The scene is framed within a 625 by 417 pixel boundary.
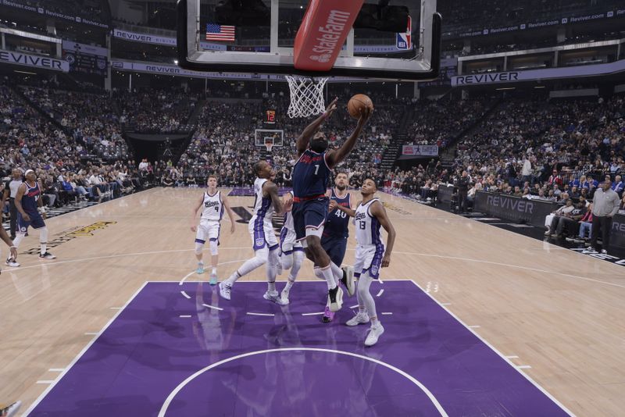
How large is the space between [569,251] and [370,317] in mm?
7569

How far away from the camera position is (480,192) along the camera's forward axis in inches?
702

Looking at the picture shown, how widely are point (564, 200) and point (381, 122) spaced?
2484 cm

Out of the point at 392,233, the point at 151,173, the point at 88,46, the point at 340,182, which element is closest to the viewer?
the point at 392,233

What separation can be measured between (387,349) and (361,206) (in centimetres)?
154

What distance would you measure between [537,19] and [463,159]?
13.4 meters

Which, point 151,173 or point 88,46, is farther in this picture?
point 88,46

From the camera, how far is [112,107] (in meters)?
35.6

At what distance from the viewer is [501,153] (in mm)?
27469

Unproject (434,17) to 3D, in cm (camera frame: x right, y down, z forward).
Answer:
(146, -228, 552)

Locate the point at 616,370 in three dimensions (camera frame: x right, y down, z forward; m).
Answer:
(2.91, 1.55, 4.42)

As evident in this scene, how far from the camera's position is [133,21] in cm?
3900

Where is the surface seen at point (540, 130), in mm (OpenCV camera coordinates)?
(14372, -4906, 29141)

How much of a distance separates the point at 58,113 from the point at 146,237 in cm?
2476

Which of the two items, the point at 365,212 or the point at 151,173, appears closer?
the point at 365,212

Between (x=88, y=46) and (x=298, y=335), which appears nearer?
(x=298, y=335)

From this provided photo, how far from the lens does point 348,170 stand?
29.6 m

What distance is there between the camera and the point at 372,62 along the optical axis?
550 centimetres

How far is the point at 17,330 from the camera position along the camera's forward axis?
17.0ft

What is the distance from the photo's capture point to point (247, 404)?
144 inches

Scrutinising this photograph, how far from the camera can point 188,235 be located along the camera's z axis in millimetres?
11883

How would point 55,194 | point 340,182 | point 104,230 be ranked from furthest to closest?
1. point 55,194
2. point 104,230
3. point 340,182

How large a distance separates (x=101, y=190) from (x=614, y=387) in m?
20.7
